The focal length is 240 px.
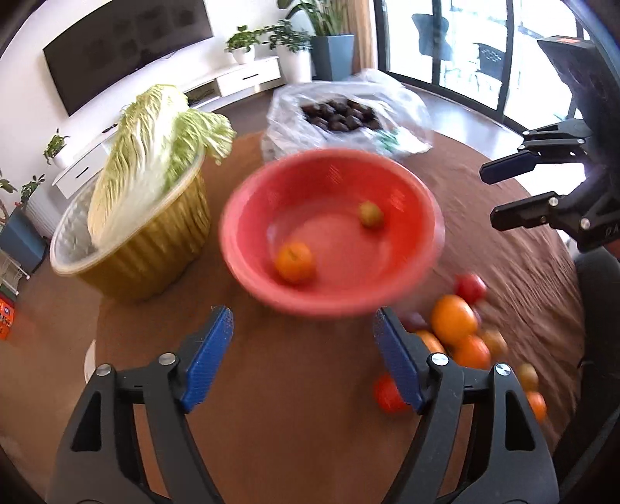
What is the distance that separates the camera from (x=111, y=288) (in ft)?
0.640

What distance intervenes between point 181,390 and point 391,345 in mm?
82

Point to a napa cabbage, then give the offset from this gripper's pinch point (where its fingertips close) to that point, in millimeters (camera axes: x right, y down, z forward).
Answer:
(151, 144), offset (-151, -140, 57)

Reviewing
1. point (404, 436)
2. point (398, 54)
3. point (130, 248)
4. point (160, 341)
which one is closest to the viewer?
point (404, 436)

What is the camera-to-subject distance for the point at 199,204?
0.259m

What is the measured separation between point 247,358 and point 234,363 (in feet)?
0.042

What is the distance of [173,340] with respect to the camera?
0.203 metres

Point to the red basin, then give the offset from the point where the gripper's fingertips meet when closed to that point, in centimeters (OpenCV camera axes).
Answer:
[422, 202], offset (11.0, -7.7, 6.7)

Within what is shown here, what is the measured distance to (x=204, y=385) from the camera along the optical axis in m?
0.072

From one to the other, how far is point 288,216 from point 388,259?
119 mm

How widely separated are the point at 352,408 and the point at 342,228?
0.181m

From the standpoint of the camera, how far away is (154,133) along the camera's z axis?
0.615 ft

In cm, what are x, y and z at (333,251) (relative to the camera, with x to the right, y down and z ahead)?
(3.1, 0.3, 24.4)

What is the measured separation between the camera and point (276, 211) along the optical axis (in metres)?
0.262

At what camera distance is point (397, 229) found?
0.231 meters

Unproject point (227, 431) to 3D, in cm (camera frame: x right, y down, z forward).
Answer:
(-6.3, 15.1, 14.8)

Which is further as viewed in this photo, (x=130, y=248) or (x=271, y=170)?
(x=271, y=170)

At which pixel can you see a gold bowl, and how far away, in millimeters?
(155,248), 199 millimeters

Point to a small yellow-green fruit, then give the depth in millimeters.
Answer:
[371,213], 247 millimeters

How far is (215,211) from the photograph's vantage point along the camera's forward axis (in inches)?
12.29

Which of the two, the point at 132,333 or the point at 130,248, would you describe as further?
the point at 132,333
